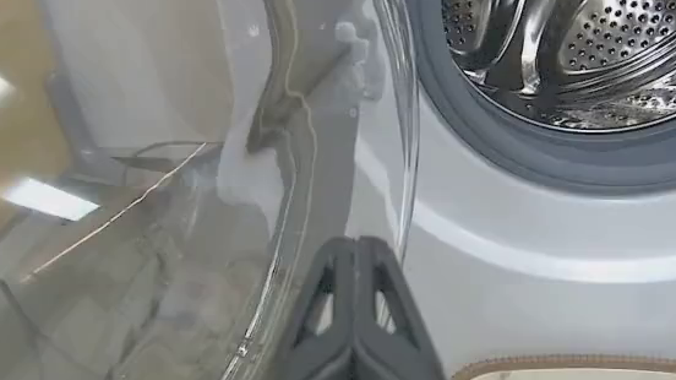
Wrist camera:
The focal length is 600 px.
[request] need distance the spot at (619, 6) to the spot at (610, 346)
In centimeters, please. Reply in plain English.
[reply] Looks like 45.2cm.
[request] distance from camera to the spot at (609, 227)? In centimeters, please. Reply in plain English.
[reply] I'd say 50.5cm.
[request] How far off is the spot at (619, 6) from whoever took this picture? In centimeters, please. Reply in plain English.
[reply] Roughly 76.5cm from the viewpoint.
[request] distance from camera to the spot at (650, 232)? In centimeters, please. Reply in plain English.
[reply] Its depth is about 50.0cm.
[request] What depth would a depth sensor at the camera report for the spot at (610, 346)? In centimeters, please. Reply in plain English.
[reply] Looks like 55.7cm.
